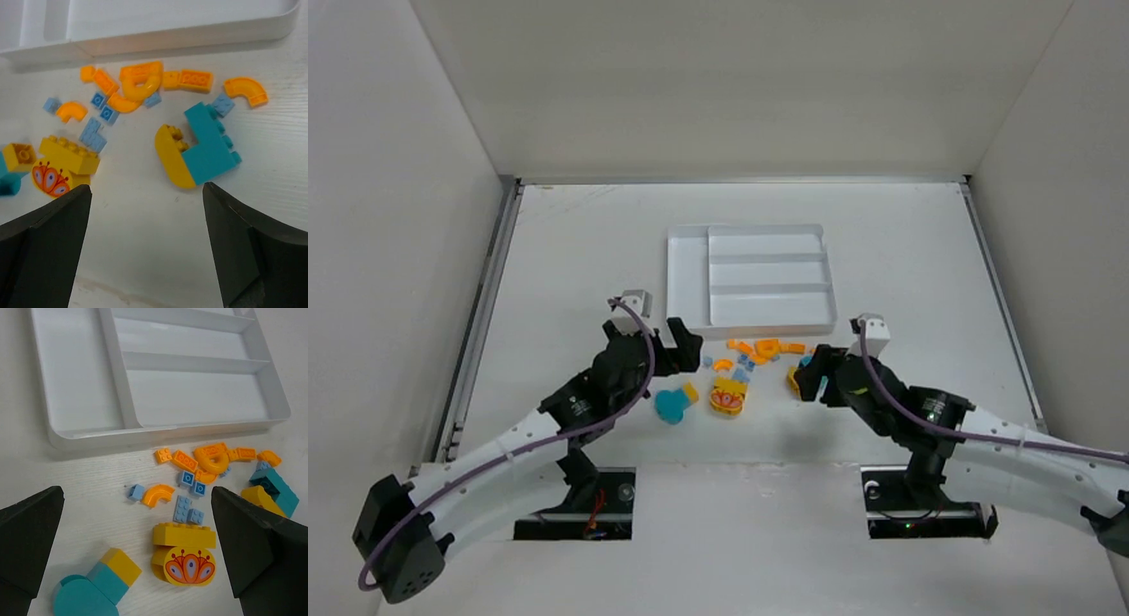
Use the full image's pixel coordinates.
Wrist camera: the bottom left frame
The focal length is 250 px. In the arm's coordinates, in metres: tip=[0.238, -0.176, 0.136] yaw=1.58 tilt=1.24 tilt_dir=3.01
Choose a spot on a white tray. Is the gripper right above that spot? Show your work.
White tray: at (72, 370)
Going straight down, the gripper lands at: (96, 517)
Gap right in the picture ≈ -0.041 m
Gap up in the picture ≈ 0.168 m
Picture right, in the arm's axes = (cos(yaw), sin(yaw)) = (cos(1.58), sin(1.58)) = (-0.009, 1.000)
Picture up, in the arm's axes = (-sin(yaw), cos(yaw)) = (-1.000, -0.009)
Move = gap right · picture right + gap up · picture up = -0.041 · (-0.009, 1.000) + 0.168 · (-1.000, -0.009) = (-0.168, -0.043) m
Goal = tip + move = (0.238, -0.176) + (-0.168, -0.043) = (0.070, -0.219) m
Length of the move = √((-0.168)² + (-0.043)²) = 0.173 m
Lined up (within 0.02 m)? 0.173 ≥ 0.02, so no
